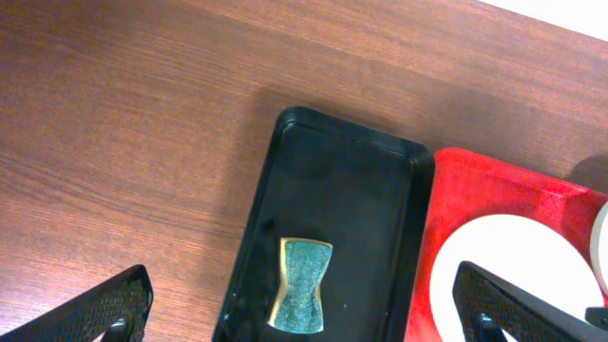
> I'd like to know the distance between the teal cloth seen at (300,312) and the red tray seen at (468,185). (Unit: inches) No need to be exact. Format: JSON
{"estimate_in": 10}
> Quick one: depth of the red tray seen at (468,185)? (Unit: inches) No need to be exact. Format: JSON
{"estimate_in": 15}
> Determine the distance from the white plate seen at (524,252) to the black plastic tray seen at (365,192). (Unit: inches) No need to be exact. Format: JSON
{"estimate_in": 9}
